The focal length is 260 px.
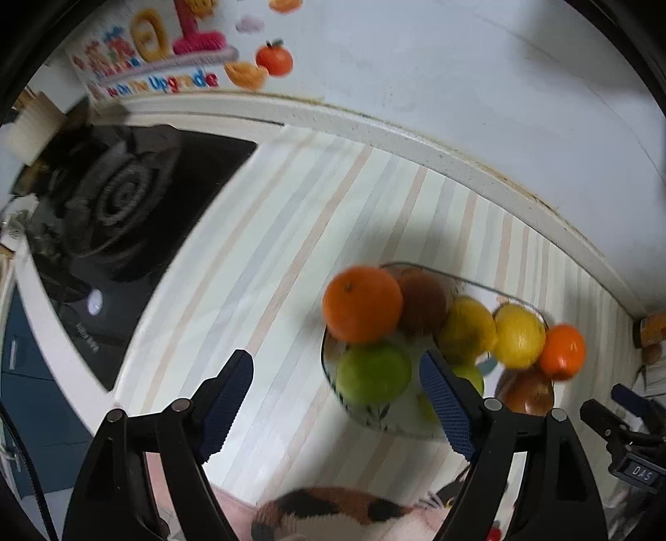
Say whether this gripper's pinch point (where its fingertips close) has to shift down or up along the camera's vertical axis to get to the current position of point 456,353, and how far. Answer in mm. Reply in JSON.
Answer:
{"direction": "down", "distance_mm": 26}

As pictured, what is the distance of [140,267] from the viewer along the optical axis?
0.845 feet

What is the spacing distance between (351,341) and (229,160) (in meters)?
0.299

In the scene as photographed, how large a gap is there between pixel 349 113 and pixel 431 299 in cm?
27.0

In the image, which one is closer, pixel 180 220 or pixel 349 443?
pixel 349 443

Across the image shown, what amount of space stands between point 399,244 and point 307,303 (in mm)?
121

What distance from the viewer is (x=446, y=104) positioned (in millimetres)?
224

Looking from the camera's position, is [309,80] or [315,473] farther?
[309,80]

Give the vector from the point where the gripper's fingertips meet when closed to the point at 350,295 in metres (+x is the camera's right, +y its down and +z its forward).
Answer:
(0.011, -0.026, 0.049)

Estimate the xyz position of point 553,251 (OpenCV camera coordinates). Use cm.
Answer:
(34.2, -4.9, 28.8)

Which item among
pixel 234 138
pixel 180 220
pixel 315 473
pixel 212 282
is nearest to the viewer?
pixel 315 473

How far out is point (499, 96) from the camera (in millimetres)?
176

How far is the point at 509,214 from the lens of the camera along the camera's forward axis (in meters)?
0.302

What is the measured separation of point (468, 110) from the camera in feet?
0.703

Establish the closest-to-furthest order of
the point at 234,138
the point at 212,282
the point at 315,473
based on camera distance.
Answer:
the point at 315,473, the point at 212,282, the point at 234,138

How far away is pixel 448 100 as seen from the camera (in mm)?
217

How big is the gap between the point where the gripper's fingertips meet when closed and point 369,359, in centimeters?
6.3

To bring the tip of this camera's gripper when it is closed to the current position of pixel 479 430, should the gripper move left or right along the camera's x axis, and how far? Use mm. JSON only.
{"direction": "right", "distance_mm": 46}

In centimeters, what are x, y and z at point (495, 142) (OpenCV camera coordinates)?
(19.7, -17.3, 23.3)

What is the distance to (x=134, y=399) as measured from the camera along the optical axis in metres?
0.210

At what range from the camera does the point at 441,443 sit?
21.1 centimetres

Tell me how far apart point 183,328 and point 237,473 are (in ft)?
0.548

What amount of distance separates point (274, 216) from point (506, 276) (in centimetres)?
29.8

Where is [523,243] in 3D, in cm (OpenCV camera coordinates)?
(26.7, -5.5, 28.8)

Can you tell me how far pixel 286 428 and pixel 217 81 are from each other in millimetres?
513

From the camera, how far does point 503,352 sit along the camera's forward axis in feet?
0.647

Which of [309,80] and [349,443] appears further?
[309,80]
